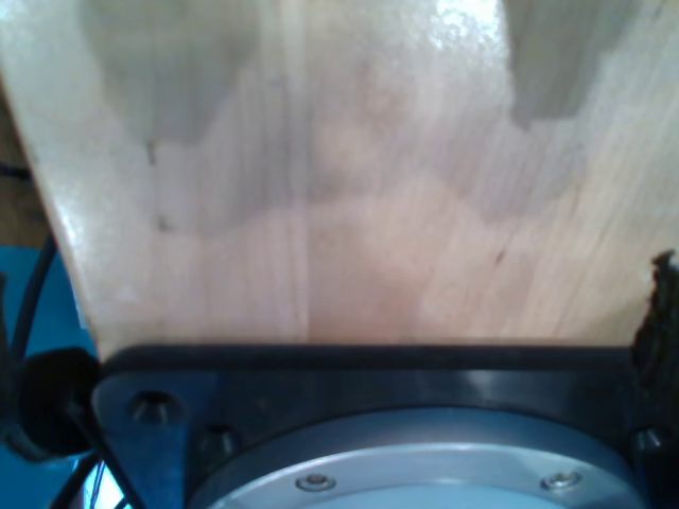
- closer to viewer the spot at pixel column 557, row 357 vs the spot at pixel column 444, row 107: spot at pixel column 444, row 107
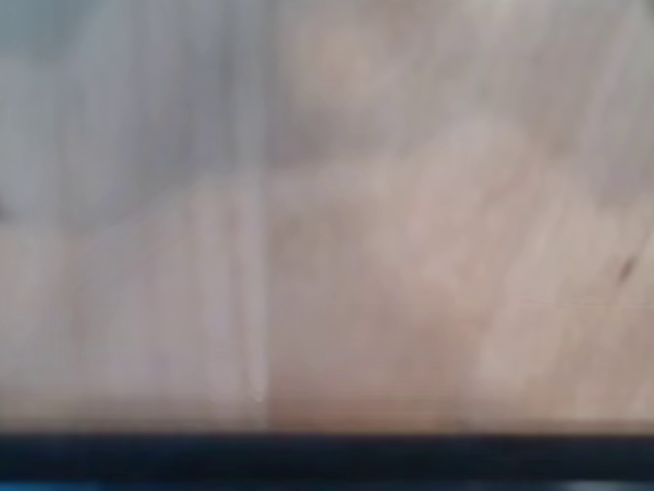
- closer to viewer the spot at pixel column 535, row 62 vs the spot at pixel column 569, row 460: spot at pixel column 535, row 62
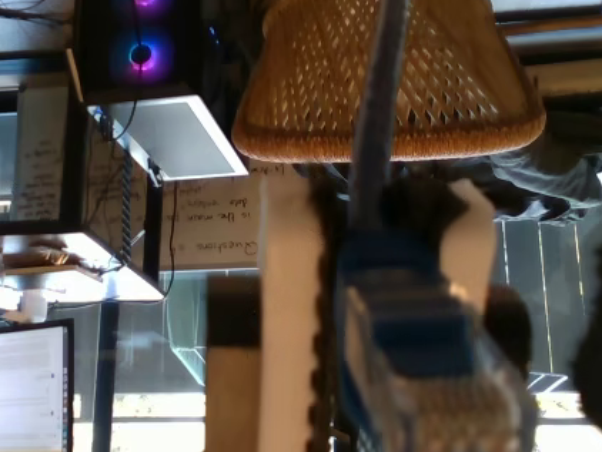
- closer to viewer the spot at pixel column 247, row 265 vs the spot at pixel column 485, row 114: spot at pixel column 485, row 114
